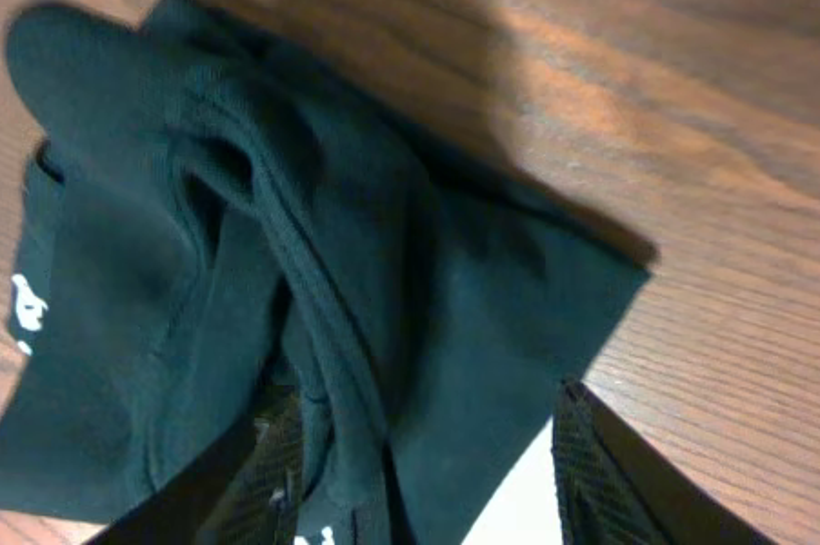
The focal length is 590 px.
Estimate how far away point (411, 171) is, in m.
0.187
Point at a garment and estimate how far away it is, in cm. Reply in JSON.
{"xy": [277, 251], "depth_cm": 15.9}
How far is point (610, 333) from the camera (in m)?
0.201
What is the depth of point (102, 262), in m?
0.204
